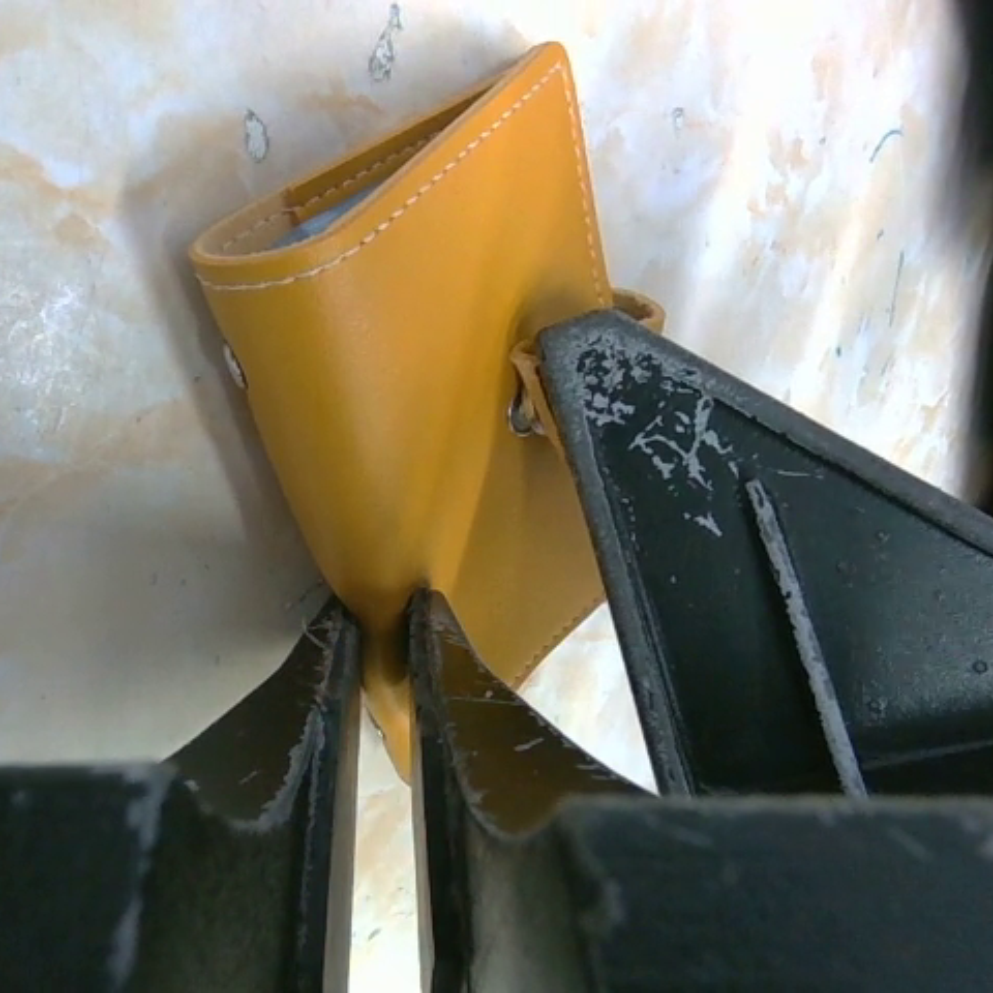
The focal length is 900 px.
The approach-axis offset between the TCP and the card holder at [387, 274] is 1.7cm.
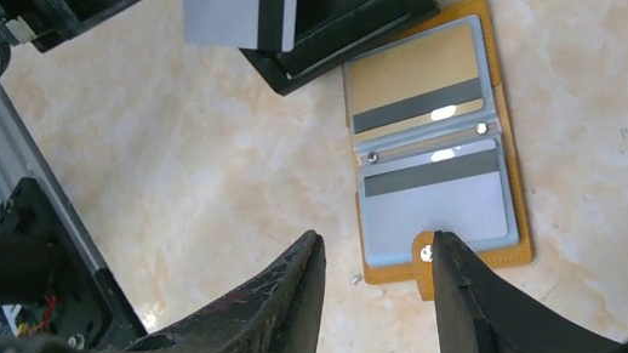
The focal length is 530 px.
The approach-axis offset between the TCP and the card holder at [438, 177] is 11.0cm.
